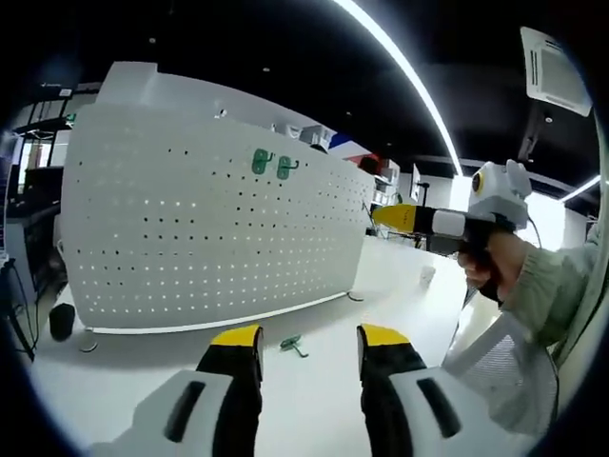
**Is point [250, 200] farther from the camera than point [463, 199], or is it the other way around?
1: point [463, 199]
2: point [250, 200]**
1: point [463, 199]

**the depth at point [240, 286]?
1: 51 cm
2: 36 cm**
2: 36 cm

**Figure out whether point [408, 92] or point [458, 196] is nearer the camera.
1: point [458, 196]
2: point [408, 92]**
2: point [408, 92]

